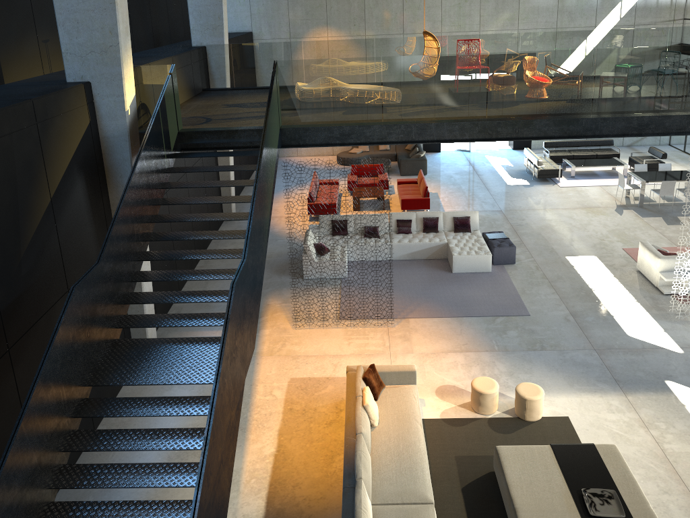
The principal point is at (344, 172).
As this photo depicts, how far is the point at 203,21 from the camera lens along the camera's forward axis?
15.2 m

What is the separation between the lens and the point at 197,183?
925cm

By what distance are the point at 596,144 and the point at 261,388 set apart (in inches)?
630

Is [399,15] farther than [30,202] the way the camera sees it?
Yes

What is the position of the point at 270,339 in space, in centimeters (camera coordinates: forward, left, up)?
(1076, 135, -304)

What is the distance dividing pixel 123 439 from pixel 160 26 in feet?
39.4

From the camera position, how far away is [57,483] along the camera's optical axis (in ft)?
19.0

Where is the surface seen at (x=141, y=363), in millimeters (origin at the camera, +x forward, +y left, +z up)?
(6864, 2366, -2211)

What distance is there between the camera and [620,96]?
39.5 ft

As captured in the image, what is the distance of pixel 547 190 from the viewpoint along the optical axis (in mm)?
18189

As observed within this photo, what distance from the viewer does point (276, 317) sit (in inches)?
453

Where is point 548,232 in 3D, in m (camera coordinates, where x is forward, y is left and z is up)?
(15.03, -5.18, -1.52)

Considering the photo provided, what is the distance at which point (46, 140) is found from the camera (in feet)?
24.6

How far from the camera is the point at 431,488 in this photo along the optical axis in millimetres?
6930

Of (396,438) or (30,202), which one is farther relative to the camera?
(396,438)

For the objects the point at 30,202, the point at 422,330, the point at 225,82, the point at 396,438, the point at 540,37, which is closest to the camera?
the point at 30,202

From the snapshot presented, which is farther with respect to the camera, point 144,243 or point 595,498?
point 144,243

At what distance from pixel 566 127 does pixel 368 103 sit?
7.30 meters

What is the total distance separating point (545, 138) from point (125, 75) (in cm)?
679

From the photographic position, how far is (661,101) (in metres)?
11.5

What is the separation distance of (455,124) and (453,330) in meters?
3.79

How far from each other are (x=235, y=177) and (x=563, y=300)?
1048 centimetres

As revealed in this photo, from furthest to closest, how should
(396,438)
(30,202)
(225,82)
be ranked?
(225,82) → (396,438) → (30,202)
